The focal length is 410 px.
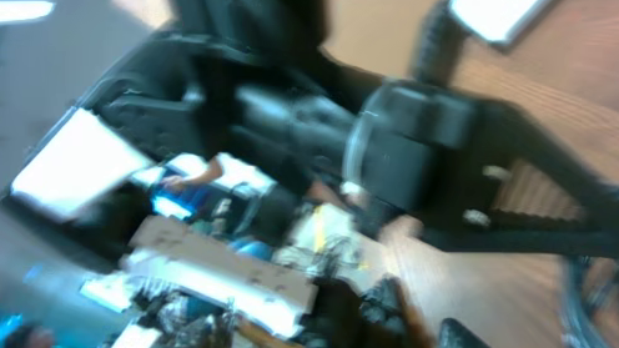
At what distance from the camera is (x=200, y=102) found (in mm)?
214

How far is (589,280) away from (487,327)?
12.07 inches

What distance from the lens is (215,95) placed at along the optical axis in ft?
0.720

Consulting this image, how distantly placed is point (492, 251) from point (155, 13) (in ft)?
3.193

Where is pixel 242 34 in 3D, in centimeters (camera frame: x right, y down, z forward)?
(-2.9, -6.1, 18.2)

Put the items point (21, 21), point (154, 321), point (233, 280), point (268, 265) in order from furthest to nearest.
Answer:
point (21, 21), point (154, 321), point (268, 265), point (233, 280)

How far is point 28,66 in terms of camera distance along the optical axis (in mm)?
3477

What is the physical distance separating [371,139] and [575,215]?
8.8 cm

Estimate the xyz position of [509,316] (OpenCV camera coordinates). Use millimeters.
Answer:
(215, 153, 413)

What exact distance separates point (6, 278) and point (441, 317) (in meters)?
4.261

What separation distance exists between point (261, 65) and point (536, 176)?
0.425 ft

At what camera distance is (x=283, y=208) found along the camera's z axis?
361.4 centimetres

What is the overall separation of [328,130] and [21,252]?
14.640 feet

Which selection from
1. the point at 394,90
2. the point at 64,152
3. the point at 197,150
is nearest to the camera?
the point at 394,90

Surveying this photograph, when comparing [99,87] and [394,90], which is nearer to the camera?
[394,90]

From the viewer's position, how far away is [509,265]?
17.79 inches

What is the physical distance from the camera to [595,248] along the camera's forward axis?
0.497ft

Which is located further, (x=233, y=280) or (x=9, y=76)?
(x=9, y=76)

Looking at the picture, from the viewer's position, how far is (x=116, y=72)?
0.223m

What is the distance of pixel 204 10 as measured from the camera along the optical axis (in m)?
0.187

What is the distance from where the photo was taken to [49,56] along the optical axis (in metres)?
3.445

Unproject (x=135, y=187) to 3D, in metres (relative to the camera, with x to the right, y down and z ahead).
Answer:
(-0.178, 0.014, 0.428)

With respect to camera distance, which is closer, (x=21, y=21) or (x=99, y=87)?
(x=99, y=87)
